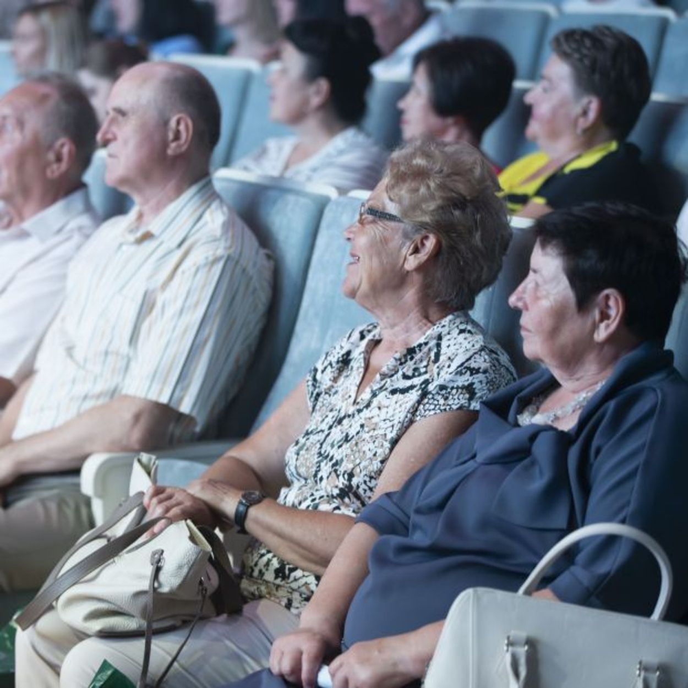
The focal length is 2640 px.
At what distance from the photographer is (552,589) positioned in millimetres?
3181

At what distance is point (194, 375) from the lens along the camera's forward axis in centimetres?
513

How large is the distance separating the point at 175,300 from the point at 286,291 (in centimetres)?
28

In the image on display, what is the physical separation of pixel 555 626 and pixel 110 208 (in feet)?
13.7

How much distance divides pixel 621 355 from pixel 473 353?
527mm

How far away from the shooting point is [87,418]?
16.9 ft

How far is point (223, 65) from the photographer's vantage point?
367 inches

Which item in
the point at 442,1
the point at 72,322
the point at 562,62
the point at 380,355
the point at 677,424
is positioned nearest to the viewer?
the point at 677,424

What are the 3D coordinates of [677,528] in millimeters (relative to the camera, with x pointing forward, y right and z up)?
(3175, 402, -223)

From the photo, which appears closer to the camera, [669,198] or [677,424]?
[677,424]

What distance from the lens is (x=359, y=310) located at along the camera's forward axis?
194 inches

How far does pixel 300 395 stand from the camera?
4.59 m

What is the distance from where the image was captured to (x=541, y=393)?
146 inches

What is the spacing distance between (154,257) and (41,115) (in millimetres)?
1095

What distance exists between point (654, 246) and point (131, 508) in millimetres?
1074

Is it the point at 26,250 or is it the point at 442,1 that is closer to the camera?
the point at 26,250

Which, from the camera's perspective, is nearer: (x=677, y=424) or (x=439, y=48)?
(x=677, y=424)

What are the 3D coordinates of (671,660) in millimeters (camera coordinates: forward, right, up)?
(2859, 355, -344)

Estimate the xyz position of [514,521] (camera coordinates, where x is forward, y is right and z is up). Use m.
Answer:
(3.33, 0.22, -0.22)

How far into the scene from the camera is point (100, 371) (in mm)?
5344

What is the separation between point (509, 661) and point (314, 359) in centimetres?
225

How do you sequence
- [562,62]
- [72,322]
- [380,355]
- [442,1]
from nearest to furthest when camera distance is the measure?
1. [380,355]
2. [72,322]
3. [562,62]
4. [442,1]

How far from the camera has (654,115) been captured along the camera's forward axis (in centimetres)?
673
